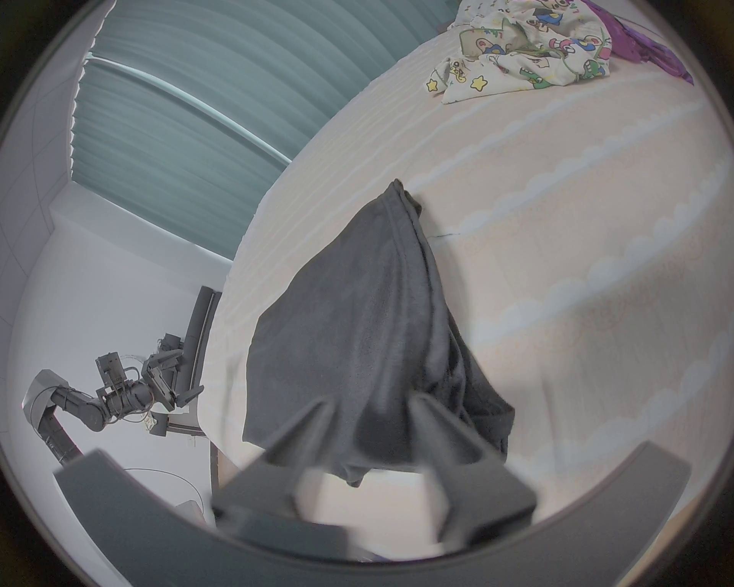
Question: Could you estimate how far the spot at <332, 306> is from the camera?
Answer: 18.9 centimetres

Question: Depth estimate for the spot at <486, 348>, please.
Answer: 9.8 centimetres

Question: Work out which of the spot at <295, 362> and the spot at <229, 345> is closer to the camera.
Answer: The spot at <295, 362>

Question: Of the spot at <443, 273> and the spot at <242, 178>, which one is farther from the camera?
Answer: The spot at <242, 178>

